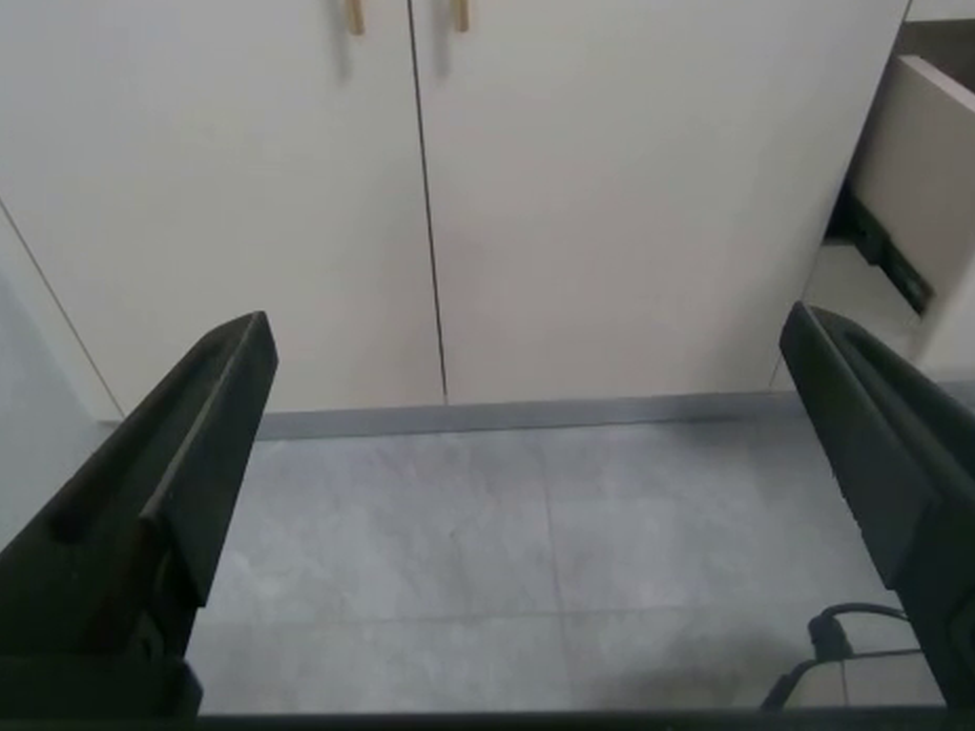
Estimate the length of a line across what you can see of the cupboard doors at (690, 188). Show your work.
Actual span ≈ 41.4 cm
Opposite edges: (429, 188), (837, 188)
Span in pixels = 837 - 429 = 408 px
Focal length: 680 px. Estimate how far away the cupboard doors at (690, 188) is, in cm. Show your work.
Distance from the camera = focal length · actual span / span in pixels = 680 · 41.4 / 408 = 69.0 cm
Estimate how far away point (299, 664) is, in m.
0.78
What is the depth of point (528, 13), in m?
0.56
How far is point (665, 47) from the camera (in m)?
0.58
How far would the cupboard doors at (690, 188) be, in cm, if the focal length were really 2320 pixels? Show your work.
Distance from the camera = focal length · actual span / span in pixels = 2320 · 41.4 / 408 = 235.4 cm
